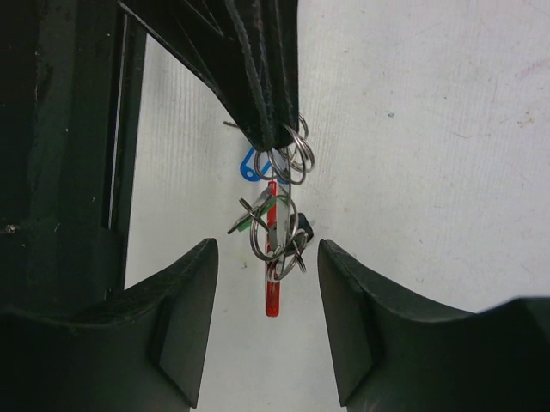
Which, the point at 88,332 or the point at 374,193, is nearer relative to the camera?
the point at 88,332

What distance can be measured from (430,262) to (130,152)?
294 mm

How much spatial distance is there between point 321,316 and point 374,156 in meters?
0.156

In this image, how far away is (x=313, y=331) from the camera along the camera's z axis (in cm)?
31.9

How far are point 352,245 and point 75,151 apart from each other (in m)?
0.262

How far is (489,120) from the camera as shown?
1.007ft

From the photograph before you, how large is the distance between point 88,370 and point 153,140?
0.272 meters

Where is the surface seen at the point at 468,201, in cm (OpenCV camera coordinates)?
(18.2, -0.3, 31.3)

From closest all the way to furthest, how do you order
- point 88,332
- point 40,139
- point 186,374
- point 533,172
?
point 88,332 < point 186,374 < point 40,139 < point 533,172

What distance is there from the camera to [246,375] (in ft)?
1.050

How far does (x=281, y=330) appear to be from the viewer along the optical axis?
12.49 inches

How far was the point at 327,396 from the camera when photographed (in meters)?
0.325

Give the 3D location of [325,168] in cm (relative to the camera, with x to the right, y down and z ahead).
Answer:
(4.7, -3.3, 30.5)

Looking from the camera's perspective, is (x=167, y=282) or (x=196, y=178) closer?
(x=167, y=282)

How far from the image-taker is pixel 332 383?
0.324 m

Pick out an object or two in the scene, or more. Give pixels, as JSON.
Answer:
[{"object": "silver keyring", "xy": [291, 154]}, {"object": "red tag", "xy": [272, 292]}]

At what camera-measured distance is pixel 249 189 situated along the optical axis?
30.4cm

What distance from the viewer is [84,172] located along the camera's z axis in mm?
297
